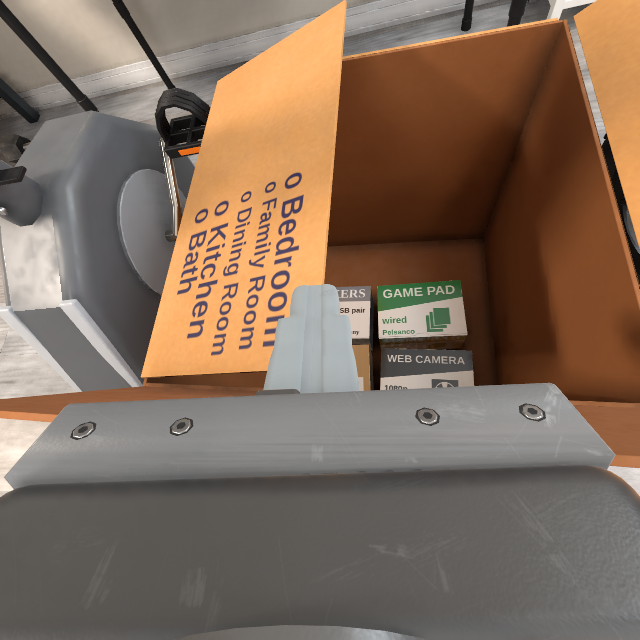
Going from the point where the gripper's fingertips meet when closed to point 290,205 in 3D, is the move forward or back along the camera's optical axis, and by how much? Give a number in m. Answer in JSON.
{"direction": "forward", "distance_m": 0.168}

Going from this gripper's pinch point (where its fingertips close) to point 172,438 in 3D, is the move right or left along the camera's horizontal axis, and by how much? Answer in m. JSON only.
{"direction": "left", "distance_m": 0.028}

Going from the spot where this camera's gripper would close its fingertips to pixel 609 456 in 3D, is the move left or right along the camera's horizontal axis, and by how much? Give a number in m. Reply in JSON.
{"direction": "right", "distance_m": 0.052}

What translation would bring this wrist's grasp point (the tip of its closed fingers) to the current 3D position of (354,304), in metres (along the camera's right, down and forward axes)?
(0.076, -0.026, 0.579)

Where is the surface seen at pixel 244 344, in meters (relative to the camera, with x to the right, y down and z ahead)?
(-0.065, 0.021, 0.299)

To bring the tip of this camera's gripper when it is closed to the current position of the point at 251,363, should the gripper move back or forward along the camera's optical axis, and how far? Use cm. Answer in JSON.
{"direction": "forward", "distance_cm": 12.4}

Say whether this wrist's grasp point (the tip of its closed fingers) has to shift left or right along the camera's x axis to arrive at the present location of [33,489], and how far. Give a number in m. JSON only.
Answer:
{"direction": "left", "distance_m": 0.049}

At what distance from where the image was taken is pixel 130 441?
0.226 ft

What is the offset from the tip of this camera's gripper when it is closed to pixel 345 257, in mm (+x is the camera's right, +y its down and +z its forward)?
(68, -154, 731)

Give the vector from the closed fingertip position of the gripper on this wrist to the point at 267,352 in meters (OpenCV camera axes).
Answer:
(-0.041, 0.034, 0.119)

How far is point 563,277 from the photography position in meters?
0.420

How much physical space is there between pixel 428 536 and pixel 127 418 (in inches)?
2.48

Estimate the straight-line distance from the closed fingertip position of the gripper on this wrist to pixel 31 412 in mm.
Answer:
156

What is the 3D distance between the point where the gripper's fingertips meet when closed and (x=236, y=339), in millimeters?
162

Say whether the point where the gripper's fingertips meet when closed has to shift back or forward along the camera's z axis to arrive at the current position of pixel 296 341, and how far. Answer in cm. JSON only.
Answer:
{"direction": "back", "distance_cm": 4.6}

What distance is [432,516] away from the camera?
0.171 feet

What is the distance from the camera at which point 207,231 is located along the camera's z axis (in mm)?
389

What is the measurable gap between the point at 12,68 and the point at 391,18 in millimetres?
1448

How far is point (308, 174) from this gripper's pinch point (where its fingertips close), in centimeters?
21.6

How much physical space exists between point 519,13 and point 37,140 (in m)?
0.928
